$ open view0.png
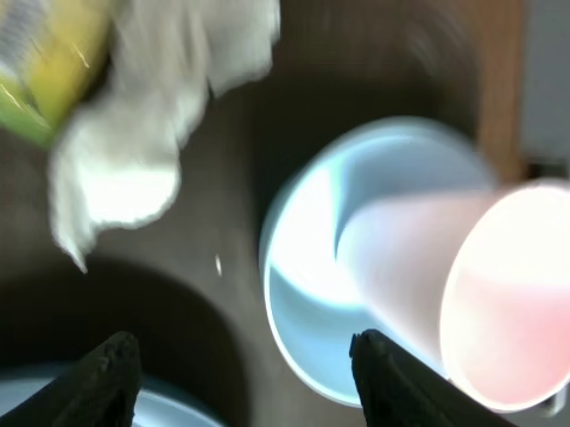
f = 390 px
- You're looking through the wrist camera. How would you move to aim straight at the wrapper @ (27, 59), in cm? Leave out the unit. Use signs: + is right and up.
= -7.6, 6.2
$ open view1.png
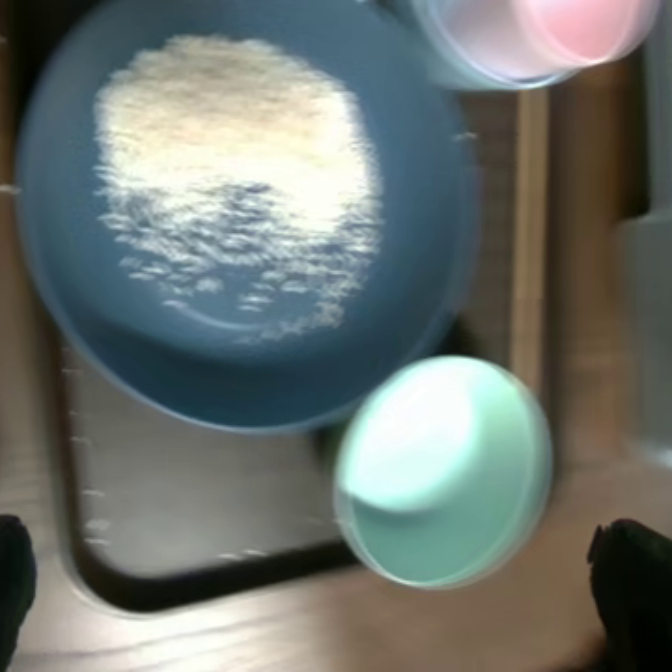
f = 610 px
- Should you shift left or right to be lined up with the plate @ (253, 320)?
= left
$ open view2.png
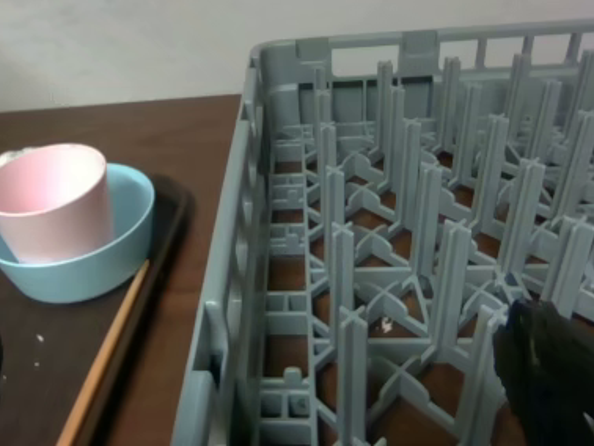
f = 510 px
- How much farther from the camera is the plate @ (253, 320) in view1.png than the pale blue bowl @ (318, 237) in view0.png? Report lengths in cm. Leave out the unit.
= 11.7
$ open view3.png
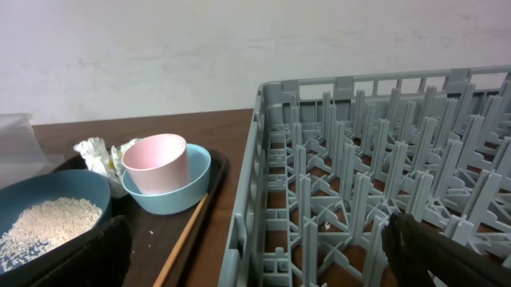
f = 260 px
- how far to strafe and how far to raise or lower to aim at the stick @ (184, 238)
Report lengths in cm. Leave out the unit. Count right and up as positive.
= -8.0, -15.1
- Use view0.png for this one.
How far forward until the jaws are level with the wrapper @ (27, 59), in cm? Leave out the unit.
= 7.6
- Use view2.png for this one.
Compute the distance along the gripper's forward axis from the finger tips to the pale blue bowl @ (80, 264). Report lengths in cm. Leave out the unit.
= 17.8
